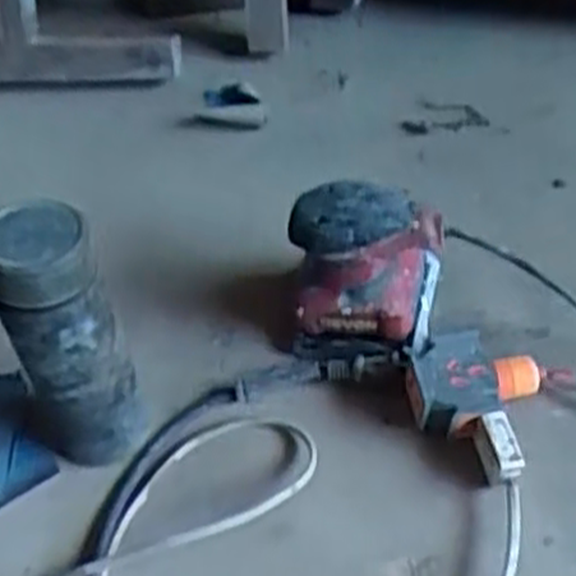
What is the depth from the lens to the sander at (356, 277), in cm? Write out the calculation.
Opposite edges: (353, 180), (353, 347)
True span across the view: about 13.0 cm
Span in the image = 347 - 180 = 167 px
Focal length: about 960 px
Distance from the camera = focal length * true span / span in the image = 960 * 13.0 / 167 = 74.7 cm
